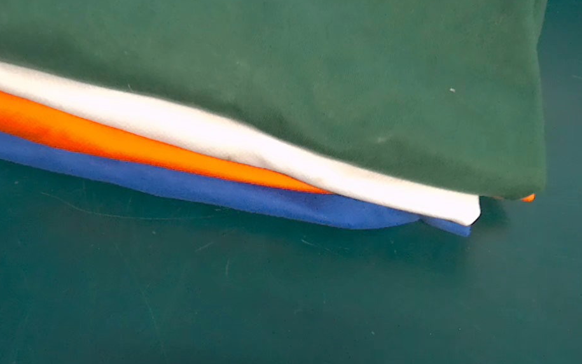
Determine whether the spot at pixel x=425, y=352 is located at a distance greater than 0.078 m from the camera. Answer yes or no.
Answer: Yes
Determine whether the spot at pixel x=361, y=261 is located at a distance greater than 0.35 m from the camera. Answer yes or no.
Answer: No
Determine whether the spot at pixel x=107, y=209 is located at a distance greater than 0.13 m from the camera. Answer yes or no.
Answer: Yes
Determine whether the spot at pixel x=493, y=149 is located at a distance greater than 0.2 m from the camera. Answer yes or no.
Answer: No
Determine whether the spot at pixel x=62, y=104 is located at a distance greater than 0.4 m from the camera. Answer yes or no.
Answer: No
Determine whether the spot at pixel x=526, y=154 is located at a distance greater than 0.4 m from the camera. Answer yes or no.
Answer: No
